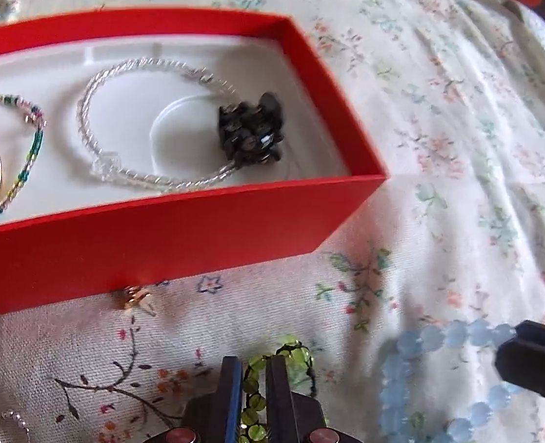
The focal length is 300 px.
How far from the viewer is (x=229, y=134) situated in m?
0.12

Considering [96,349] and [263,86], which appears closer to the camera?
[96,349]

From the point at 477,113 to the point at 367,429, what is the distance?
267 millimetres

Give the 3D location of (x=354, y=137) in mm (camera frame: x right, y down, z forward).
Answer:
(29, -30, 121)

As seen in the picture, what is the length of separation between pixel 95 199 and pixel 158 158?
0.03 meters

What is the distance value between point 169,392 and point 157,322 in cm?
2.5

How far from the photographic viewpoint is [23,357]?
0.09 metres

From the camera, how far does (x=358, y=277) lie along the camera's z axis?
153mm

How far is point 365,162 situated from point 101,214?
8.4cm

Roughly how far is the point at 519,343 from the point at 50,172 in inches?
7.02

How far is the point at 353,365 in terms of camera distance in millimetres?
133

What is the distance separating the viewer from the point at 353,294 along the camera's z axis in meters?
0.15

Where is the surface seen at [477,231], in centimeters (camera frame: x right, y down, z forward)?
(12.5, 0.3, 19.3)

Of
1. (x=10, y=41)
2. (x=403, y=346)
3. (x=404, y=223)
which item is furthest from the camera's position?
(x=404, y=223)

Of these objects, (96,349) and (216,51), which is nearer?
(96,349)

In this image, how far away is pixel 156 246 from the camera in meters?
0.10

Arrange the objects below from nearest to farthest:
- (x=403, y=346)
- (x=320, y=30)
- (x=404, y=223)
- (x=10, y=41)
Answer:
(x=10, y=41) < (x=403, y=346) < (x=404, y=223) < (x=320, y=30)

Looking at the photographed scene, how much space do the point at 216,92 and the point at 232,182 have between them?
43 millimetres

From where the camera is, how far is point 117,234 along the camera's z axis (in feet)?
0.28

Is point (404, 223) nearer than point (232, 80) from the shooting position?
No

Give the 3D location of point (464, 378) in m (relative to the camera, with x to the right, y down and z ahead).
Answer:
(0.095, 0.073, 0.144)

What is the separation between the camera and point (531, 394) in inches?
5.95

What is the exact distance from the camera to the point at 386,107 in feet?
0.72
